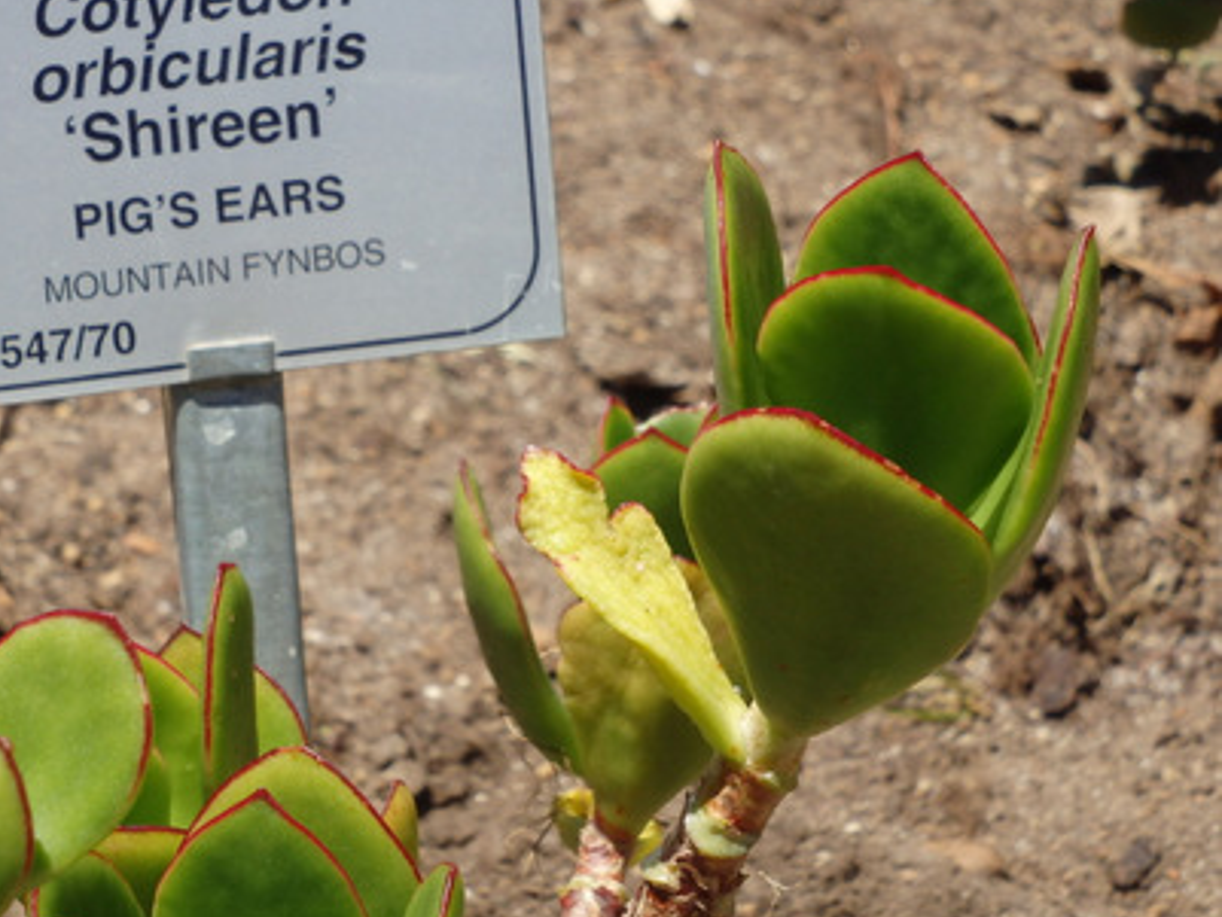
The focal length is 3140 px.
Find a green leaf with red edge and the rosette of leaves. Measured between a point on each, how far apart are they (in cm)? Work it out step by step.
Green leaf with red edge: at (1049, 418), depth: about 46.0 cm
Rosette of leaves: at (796, 495), depth: about 45.1 cm
Gap in the image plane: about 4.0 cm
Depth gap = 46.0 - 45.1 = 0.9 cm
Distance = sqrt(gap in the image plane^2 + depth gap^2) = sqrt(4.0^2 + 0.9^2) = 4.1 cm
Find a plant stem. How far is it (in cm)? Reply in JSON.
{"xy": [702, 866], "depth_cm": 51.6}
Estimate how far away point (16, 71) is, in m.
0.648
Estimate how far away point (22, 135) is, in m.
0.651
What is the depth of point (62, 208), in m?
0.655
